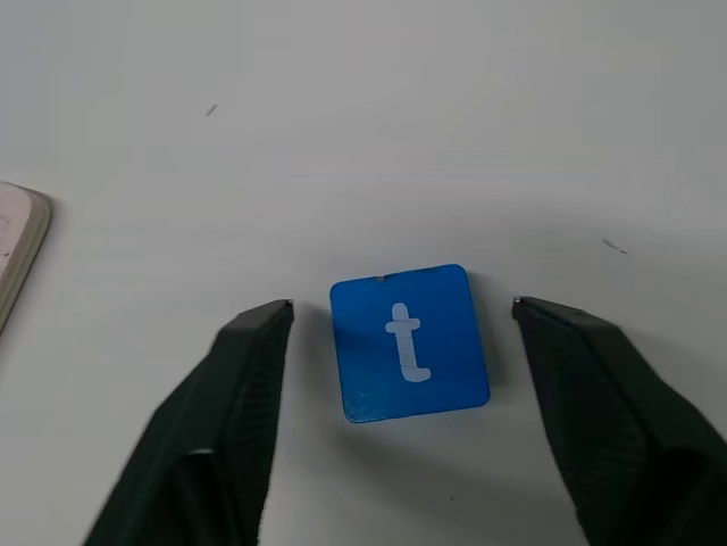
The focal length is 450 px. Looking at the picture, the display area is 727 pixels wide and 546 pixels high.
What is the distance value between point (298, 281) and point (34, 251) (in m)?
0.072

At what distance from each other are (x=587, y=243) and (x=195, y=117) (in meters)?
0.102

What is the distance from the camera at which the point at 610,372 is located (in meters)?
0.066

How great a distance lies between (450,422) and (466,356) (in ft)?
0.053

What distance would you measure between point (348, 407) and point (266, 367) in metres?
0.020

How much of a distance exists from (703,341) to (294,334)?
3.43 inches

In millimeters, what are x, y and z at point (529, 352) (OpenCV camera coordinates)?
(37, 17, 95)

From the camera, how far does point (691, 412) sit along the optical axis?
61 mm

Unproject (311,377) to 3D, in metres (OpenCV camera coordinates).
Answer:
(-0.010, 0.023, 0.100)

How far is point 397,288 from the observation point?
95 millimetres

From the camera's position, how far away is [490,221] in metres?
0.103

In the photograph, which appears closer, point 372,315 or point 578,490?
point 578,490

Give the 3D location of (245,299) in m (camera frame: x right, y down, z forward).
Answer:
(-0.025, 0.006, 0.102)

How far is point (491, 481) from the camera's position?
9.0 centimetres

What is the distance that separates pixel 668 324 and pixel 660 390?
3.8 centimetres

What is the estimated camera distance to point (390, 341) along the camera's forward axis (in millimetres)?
92

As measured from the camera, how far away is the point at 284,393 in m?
0.099

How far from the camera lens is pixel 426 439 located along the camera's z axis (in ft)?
0.310

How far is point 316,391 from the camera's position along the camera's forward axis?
0.326 ft

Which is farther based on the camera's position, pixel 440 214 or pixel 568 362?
pixel 440 214
